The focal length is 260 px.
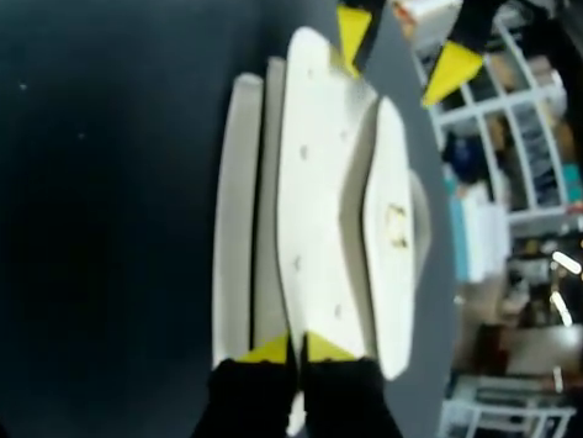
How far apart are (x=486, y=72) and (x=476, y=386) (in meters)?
3.906

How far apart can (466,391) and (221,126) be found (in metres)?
3.680

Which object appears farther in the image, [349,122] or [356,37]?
[349,122]

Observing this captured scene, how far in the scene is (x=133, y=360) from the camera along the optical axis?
0.096 meters

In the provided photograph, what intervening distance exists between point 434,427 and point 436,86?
556 millimetres

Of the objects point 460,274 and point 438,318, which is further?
point 460,274

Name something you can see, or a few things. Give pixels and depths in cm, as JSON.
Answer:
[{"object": "bag", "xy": [323, 174], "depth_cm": 12.3}]

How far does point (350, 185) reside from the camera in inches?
5.41

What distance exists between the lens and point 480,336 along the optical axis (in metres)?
3.266

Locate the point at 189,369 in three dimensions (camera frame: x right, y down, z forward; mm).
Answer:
(-54, 77, 113)

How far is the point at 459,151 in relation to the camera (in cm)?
247.3

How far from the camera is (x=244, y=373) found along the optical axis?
0.070 m

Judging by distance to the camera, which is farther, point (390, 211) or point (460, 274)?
point (460, 274)

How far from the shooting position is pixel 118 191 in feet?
0.348

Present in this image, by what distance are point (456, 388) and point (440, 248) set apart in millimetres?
3444

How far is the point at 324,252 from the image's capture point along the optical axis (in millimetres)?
118

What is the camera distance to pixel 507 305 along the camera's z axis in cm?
284.4

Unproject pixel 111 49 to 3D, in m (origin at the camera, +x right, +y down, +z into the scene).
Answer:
(-0.106, -0.102, 0.103)
